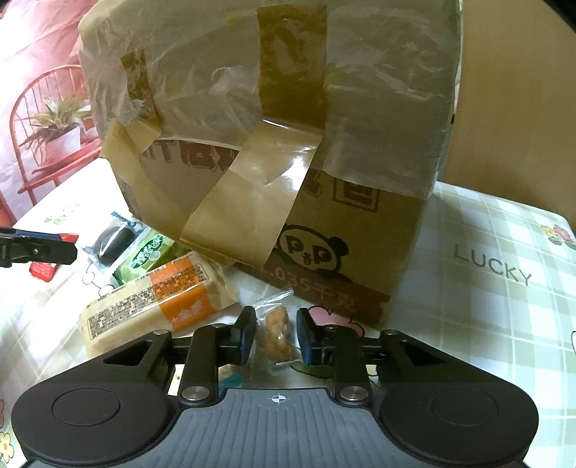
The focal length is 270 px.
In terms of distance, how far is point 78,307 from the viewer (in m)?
0.20

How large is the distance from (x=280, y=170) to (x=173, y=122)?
0.09 m

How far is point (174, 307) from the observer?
0.567 feet

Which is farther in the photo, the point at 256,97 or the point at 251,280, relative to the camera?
the point at 251,280

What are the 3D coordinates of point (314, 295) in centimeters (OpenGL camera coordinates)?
(2.4, -3.0, -18.6)

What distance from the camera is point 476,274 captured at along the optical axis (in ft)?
0.65

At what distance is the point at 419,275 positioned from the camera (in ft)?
0.67

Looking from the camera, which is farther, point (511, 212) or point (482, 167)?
point (482, 167)

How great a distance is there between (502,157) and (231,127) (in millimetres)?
492

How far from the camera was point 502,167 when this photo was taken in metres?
0.35

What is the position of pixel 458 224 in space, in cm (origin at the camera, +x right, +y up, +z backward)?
(19.6, 3.0, -24.9)

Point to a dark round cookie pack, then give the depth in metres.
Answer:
[115,239], 0.228 metres

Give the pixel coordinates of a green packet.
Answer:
(149, 253)

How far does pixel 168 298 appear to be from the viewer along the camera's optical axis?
0.17 m

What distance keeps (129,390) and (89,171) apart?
0.59 meters

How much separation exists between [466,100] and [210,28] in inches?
18.82

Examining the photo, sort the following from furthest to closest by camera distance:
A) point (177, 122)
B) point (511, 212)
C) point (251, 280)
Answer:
point (511, 212)
point (251, 280)
point (177, 122)

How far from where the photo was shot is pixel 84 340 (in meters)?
0.15

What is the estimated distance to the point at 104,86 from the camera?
154mm
